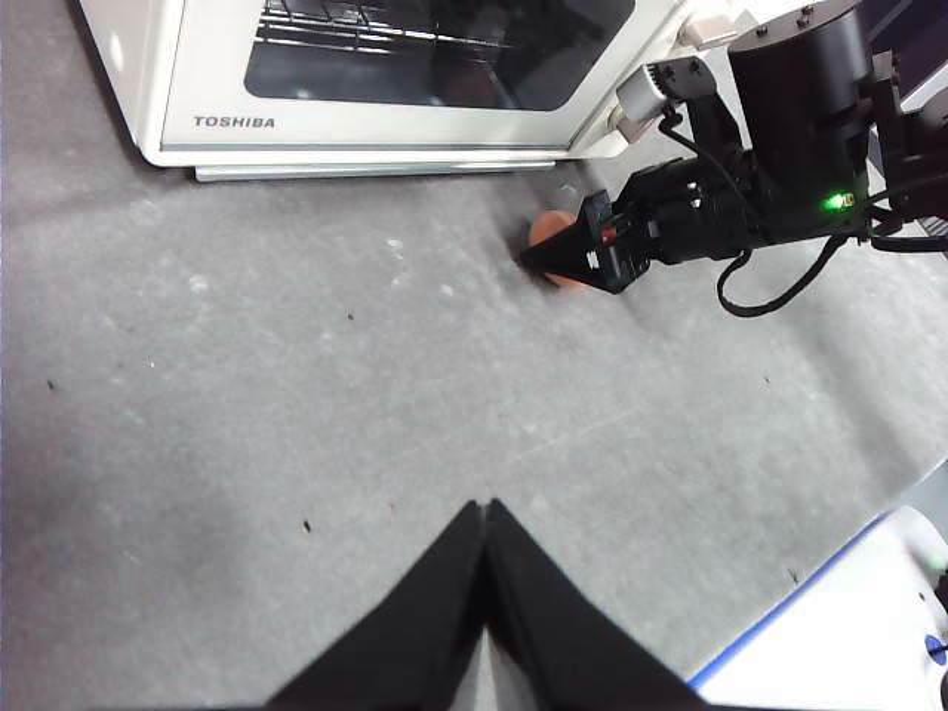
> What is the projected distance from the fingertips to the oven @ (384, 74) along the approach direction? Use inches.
11.3 in
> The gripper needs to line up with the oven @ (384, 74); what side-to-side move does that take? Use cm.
Left 5.5 cm
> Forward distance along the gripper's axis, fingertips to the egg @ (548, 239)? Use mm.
354 mm
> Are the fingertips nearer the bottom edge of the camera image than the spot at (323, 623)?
No
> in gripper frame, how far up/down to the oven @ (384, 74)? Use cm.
Up 8.6 cm
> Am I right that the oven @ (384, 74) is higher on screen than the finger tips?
Yes
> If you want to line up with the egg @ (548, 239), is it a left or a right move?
Right
